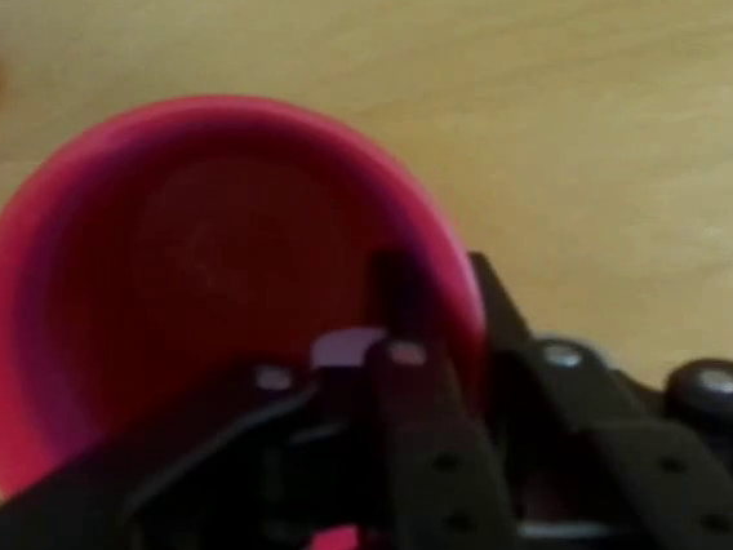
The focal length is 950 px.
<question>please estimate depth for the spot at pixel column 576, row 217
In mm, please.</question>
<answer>Approx. 234 mm</answer>
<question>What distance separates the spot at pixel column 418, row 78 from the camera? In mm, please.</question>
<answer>Approx. 243 mm</answer>
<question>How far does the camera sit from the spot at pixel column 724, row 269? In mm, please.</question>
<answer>Approx. 224 mm</answer>
